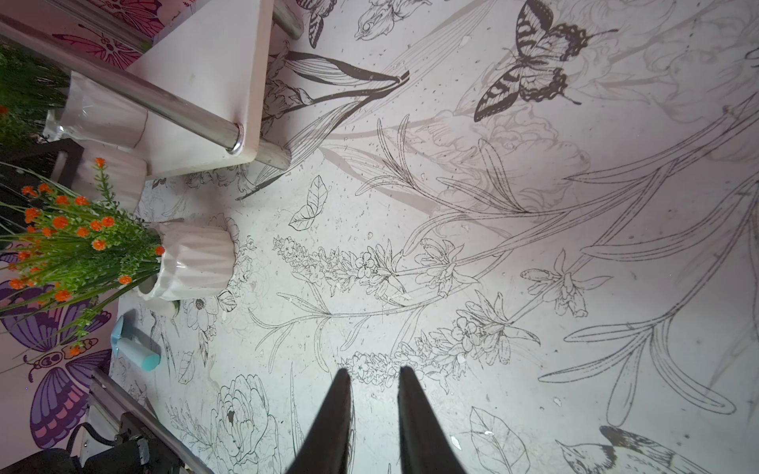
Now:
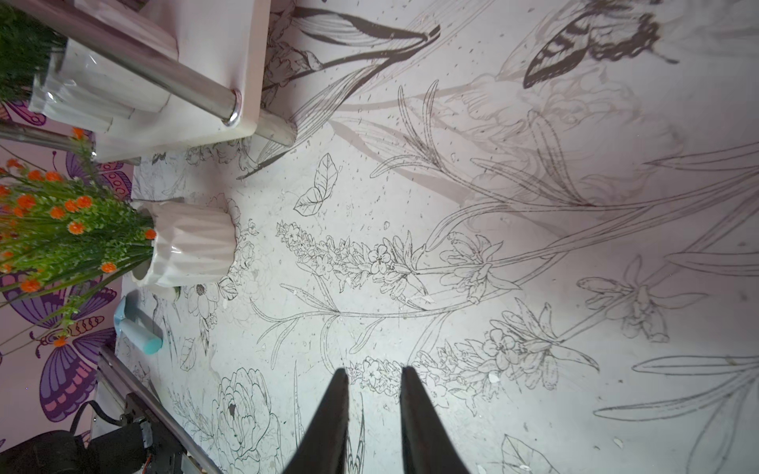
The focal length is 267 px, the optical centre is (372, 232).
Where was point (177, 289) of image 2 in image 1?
[176, 305]
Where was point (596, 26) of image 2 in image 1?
[524, 75]
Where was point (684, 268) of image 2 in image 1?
[594, 258]
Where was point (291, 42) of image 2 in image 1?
[286, 80]
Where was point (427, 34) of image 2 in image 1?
[399, 78]
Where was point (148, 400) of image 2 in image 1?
[144, 418]
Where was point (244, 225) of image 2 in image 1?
[243, 241]
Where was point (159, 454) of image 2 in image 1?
[156, 470]
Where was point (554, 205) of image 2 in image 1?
[501, 213]
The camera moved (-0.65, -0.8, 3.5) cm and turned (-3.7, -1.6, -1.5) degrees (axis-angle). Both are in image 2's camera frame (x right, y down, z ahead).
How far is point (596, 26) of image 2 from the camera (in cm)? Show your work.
Match in image 1: (524, 75)
Lens distortion: small, but non-square pixels can throw off triangulation
Depth ≈ 15.0 cm
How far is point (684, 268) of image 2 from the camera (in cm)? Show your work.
Match in image 1: (594, 258)
Lens distortion: small
Corrected for the turn = (594, 258) rotated by (3.7, 1.6, 1.5) degrees = (605, 247)
Parallax in x = 605 - 684 = -79 px
Pixels from centre = 605 - 372 = 233 px
Depth = (focal length * move right - pixels from centre * move ahead) / parallax = (267 * (-0.65) - 233 * 3.5) / (-79) = (-173.55 - 815.5) / (-79) = -989.05 / (-79) = 12.5 cm
